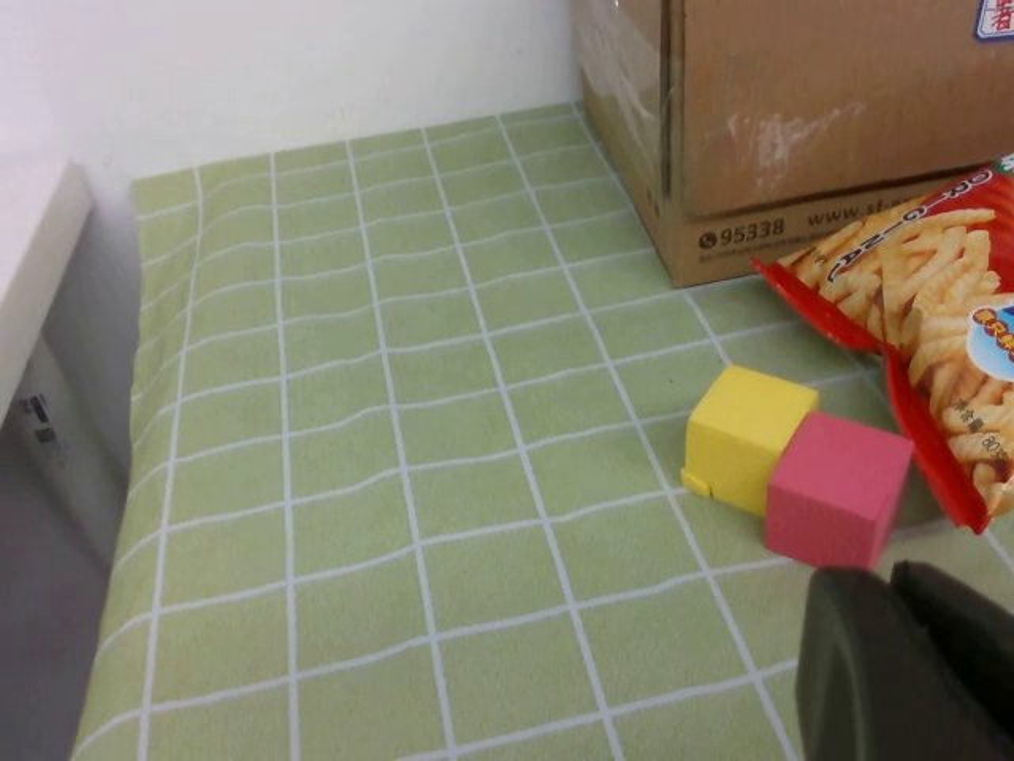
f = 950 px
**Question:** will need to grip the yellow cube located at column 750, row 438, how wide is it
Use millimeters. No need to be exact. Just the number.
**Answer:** 35

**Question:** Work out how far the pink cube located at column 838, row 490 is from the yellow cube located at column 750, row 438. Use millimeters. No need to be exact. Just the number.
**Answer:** 35

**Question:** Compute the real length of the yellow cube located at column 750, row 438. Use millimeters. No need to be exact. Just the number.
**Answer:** 49

